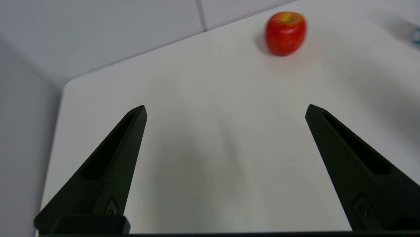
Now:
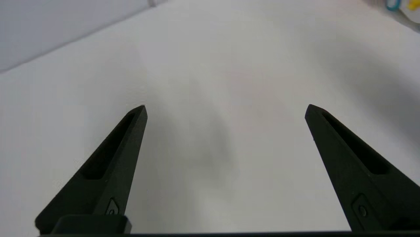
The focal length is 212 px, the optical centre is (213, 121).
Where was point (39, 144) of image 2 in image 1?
[113, 121]
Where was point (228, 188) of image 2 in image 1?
[254, 171]
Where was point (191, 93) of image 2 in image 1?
[233, 96]
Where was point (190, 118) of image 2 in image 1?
[230, 115]
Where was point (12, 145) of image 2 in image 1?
[95, 120]
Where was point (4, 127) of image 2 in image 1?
[92, 107]
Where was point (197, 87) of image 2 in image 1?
[238, 92]
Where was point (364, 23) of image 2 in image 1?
[395, 54]
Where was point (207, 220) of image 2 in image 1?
[234, 193]
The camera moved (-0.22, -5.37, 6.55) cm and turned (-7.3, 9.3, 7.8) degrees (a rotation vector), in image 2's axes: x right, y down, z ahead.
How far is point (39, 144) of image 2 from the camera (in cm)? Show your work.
In image 1: (113, 121)
Lens distortion: small
Without the rotation = (113, 121) rotated by (7.3, -9.3, -7.8) degrees = (66, 110)
Parallax in y = 110 - 144 = -34 px
Pixels from centre = 110 - 121 = -11 px
Depth = (focal length * move down - pixels from centre * move ahead) / parallax = (212 * (-5.37) - (-11) * 6.55) / (-34) = (-1138.44 - (-72.05)) / (-34) = -1066.39 / (-34) = 31.4 cm
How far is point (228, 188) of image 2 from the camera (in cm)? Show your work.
In image 1: (254, 171)
Lens distortion: small
Without the rotation = (254, 171) rotated by (7.3, -9.3, -7.8) degrees = (223, 139)
Parallax in y = 139 - 188 = -49 px
Pixels from centre = 139 - 121 = 18 px
Depth = (focal length * move down - pixels from centre * move ahead) / parallax = (212 * (-5.37) - 18 * 6.55) / (-49) = (-1138.44 - 117.9) / (-49) = -1256.34 / (-49) = 25.6 cm
